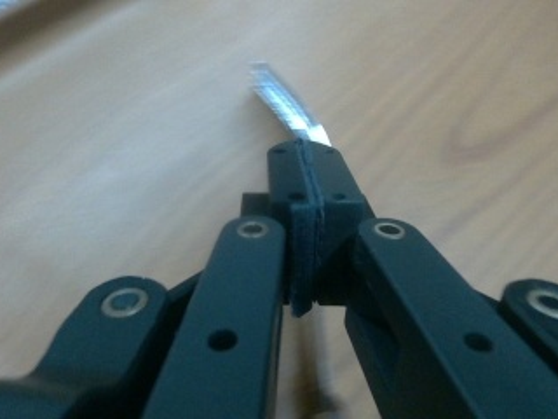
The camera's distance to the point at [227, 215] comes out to 121 mm.
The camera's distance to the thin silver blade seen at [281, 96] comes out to 131 mm.
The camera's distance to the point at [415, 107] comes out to 148 mm.
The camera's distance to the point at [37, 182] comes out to 106 mm.
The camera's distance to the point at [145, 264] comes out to 112 mm.
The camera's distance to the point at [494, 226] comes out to 152 mm.
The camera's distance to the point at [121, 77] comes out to 116 mm.
